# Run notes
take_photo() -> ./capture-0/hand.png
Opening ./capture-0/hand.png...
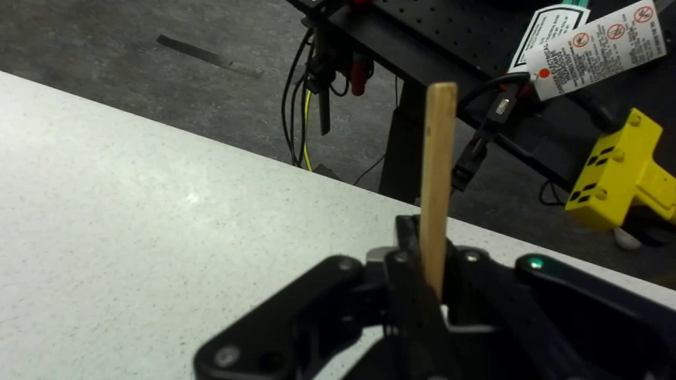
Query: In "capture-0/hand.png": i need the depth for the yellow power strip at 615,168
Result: Roughly 31.7 cm.
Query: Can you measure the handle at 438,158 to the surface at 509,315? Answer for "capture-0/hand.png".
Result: Roughly 4.6 cm.
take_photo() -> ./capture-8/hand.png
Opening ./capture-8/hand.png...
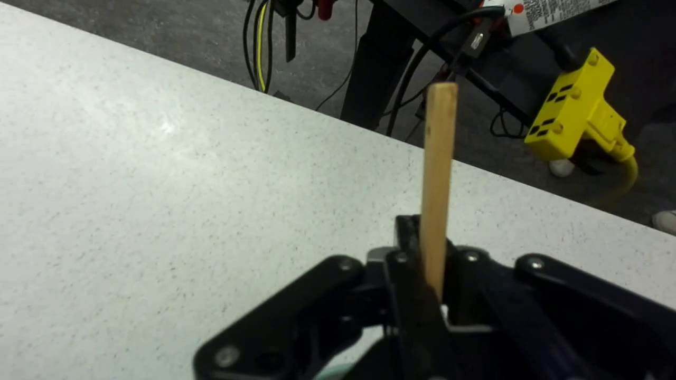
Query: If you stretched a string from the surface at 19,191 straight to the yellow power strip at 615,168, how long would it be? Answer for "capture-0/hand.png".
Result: Roughly 49.8 cm.
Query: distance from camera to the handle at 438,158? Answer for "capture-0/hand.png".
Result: Roughly 11.3 cm.
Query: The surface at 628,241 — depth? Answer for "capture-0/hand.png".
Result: Roughly 117.2 cm.
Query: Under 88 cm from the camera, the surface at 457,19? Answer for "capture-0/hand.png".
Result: Yes.
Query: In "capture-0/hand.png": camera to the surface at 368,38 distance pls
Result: Roughly 43.1 cm.
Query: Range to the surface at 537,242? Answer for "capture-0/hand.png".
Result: Roughly 120.2 cm.
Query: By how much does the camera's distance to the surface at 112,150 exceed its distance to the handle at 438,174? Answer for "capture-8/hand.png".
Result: Roughly 18.8 cm.
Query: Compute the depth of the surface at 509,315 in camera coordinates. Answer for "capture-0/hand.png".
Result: Roughly 9.1 cm.
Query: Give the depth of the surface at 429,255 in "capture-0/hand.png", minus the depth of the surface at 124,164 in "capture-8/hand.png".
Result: -17.6 cm.
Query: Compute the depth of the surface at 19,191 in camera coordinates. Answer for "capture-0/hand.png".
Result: Roughly 32.9 cm.
